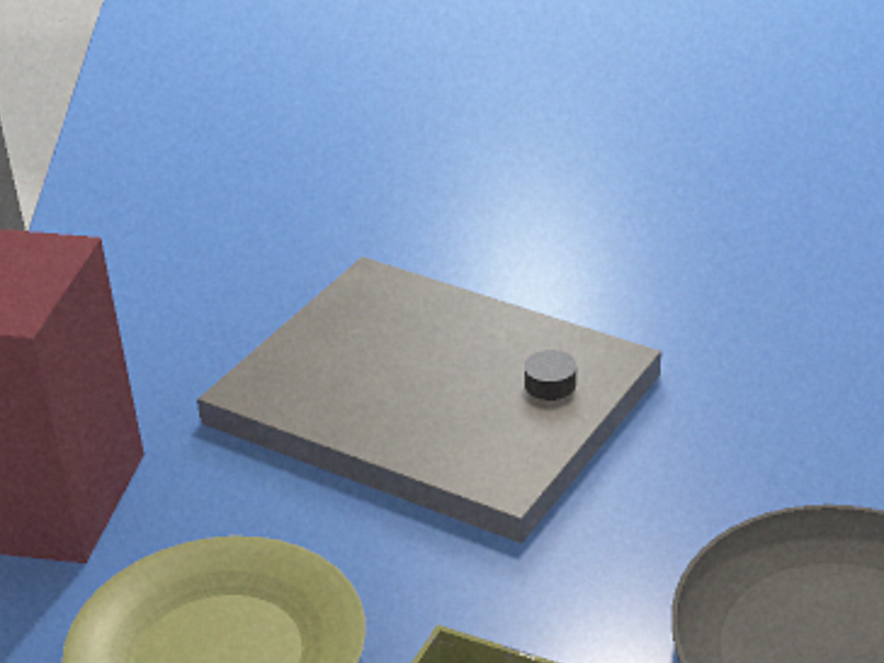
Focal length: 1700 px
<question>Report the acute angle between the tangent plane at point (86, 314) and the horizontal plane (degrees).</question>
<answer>90 deg</answer>
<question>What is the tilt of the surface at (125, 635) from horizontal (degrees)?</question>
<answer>27 deg</answer>
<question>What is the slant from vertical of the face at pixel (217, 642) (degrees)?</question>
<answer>90 deg</answer>
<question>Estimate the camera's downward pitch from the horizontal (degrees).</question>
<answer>36 deg</answer>
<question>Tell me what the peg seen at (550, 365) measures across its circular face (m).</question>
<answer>0.03 meters</answer>
